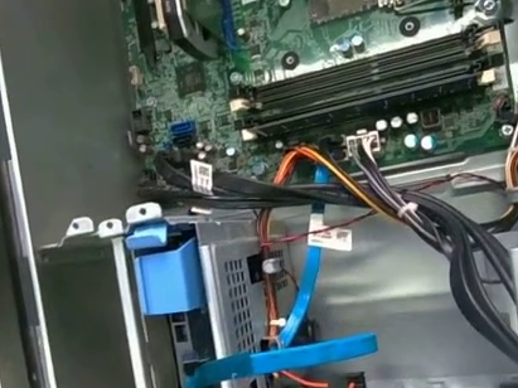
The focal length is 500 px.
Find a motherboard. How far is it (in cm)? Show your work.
Location: (264, 51)
Edges: (130, 64), (503, 64)
Span in pixels = 503 - 130 = 373 px
True span ~ 24.6 cm
Distance from the camera = focal length * true span / span in pixels = 500 * 24.6 / 373 = 33.0 cm
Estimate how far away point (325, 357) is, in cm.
18.5
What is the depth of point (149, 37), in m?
0.357
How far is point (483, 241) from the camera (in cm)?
23.2
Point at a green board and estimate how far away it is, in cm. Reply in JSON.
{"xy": [179, 88], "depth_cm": 35.5}
